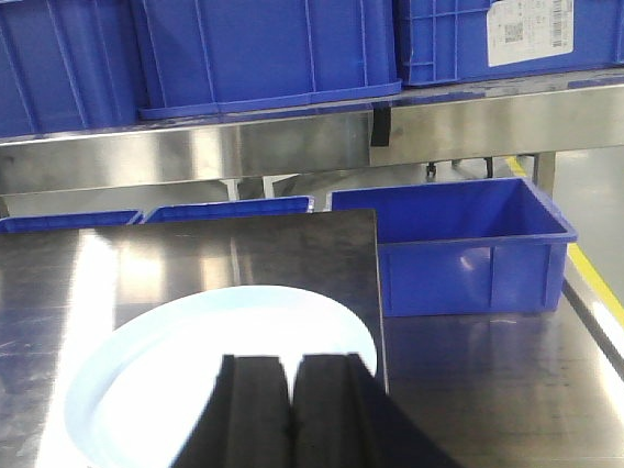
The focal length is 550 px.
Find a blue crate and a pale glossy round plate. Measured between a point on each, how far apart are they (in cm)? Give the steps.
Blue crate: pixel (467, 246), depth ~ 105.3 cm
Pale glossy round plate: pixel (137, 396), depth ~ 34.7 cm
Gap in the image plane ~ 44.7 cm
Depth gap = 105.3 - 34.7 = 70.6 cm
Distance = sqrt(gap in the image plane**2 + depth gap**2) = sqrt(44.7**2 + 70.6**2) = 83.6 cm
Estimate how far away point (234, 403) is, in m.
0.098
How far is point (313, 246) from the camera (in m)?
0.518
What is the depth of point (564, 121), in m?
0.521
